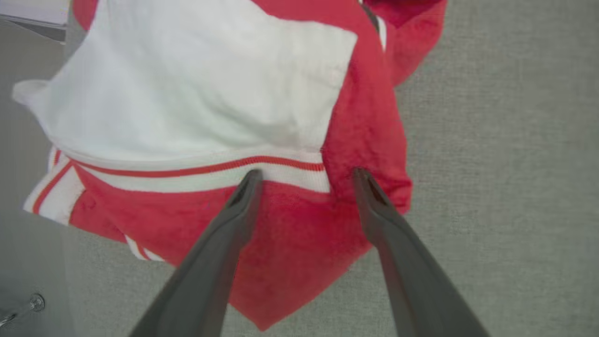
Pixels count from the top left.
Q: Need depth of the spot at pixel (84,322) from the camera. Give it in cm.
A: 15.8 cm
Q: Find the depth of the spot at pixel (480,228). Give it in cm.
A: 11.8 cm
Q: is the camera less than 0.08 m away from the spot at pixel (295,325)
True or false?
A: false
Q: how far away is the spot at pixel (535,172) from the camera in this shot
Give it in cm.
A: 11.4 cm
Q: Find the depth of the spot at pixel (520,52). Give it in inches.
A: 4.5 in
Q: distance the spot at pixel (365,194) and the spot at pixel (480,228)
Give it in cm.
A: 8.1 cm
